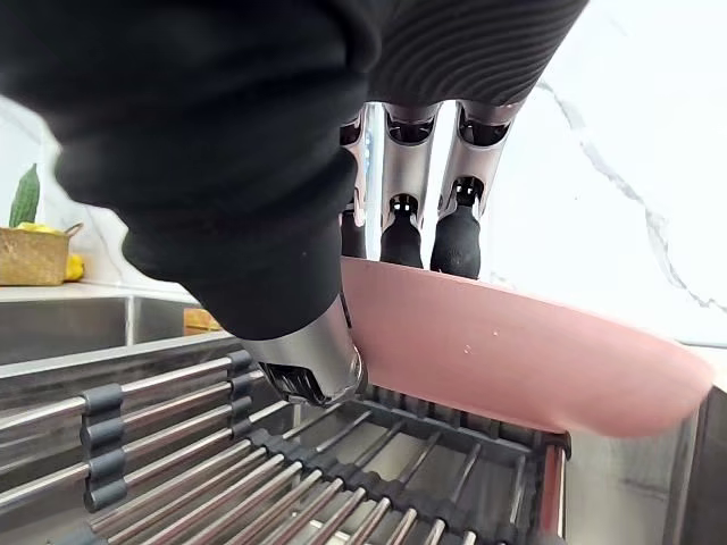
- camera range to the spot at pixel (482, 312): 89 mm
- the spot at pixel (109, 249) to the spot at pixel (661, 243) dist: 960 mm
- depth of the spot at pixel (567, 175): 381 mm
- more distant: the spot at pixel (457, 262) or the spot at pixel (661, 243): The spot at pixel (661, 243)
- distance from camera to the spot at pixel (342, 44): 48 mm
